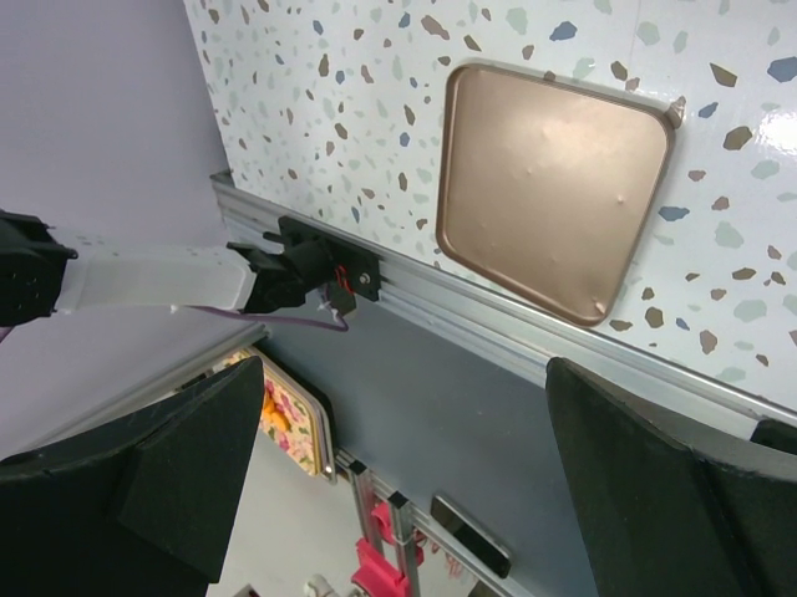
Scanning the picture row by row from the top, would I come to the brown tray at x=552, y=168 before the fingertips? Yes.
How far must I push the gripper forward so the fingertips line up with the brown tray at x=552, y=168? Looks like 24.9cm.
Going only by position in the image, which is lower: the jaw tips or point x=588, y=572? In the image, point x=588, y=572 appears lower than the jaw tips.
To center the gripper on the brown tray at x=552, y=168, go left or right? Right, judging by the image.
